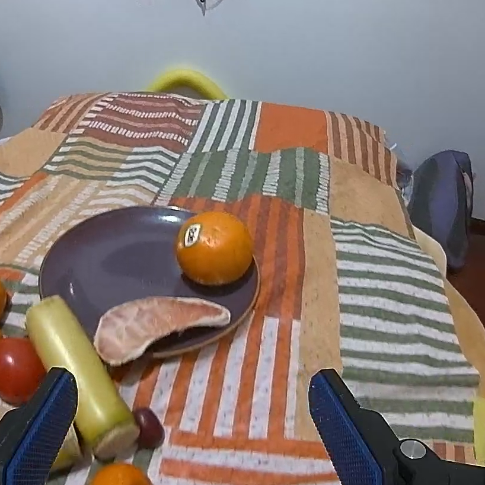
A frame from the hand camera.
**If I'm looking through this camera, how far away is the purple plate?
A. 34.8 cm
B. 63.4 cm**
A.

**Not the length, the width: how wide is the orange?
A. 6.6 cm
B. 12.6 cm
C. 1.8 cm
D. 3.4 cm**
A.

**What's the z-distance of the striped patchwork cloth from the camera?
A. 14.2 cm
B. 64.5 cm
C. 30.3 cm**
C.

**Give me the depth of the orange.
A. 13.6 cm
B. 6.2 cm
C. 30.0 cm**
C.

